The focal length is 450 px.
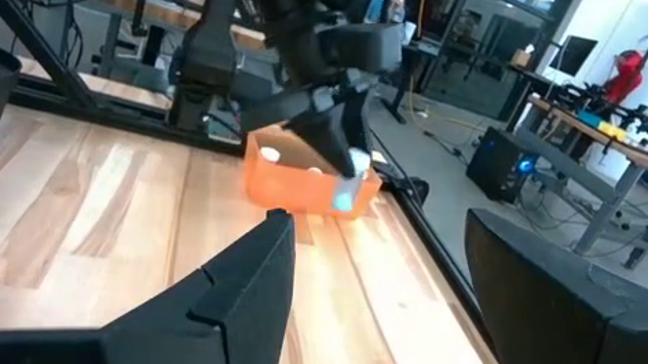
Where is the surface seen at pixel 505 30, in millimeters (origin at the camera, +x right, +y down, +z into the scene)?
(2081, -1732, 4950)

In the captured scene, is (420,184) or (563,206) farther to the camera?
(563,206)

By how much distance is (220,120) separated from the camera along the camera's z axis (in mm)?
728

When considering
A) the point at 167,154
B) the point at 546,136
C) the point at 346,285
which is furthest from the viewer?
the point at 546,136

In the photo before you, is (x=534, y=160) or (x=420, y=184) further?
(x=534, y=160)

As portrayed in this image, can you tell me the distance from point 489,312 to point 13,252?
427 mm

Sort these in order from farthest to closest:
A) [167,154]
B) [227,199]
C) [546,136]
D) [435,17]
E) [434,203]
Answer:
[435,17] → [546,136] → [434,203] → [167,154] → [227,199]

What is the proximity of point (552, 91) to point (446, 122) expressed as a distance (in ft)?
4.71

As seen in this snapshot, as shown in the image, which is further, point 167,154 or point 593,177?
point 593,177

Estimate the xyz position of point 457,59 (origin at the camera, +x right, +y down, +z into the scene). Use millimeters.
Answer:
(1533, -1406, 5022)

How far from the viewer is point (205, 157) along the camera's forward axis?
669 millimetres

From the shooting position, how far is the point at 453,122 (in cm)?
494.0

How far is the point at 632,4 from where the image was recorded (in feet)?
14.13

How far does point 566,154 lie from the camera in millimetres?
3266

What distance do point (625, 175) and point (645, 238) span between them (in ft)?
2.08

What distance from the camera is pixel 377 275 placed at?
0.55 meters

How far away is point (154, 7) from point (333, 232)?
1.23 metres

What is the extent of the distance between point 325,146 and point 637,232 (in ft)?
12.35

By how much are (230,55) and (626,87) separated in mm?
3715

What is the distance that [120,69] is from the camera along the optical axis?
2.11 m

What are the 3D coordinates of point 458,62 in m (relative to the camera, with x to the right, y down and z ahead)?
(1.554, -1.378, 5.037)

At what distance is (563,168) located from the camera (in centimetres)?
318.3

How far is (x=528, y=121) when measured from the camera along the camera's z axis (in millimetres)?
3721
